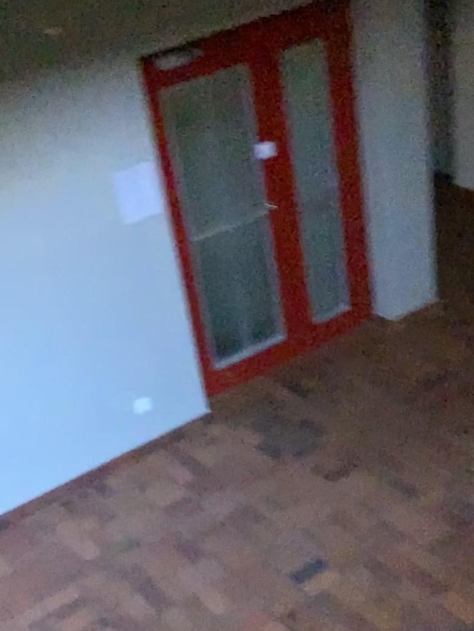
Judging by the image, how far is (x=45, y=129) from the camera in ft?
15.8

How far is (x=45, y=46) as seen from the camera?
468cm

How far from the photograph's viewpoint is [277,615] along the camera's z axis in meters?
4.50

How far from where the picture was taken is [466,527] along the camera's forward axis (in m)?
4.87

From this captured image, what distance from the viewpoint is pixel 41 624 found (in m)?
4.67

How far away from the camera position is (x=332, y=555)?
15.8ft

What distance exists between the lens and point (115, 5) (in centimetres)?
482
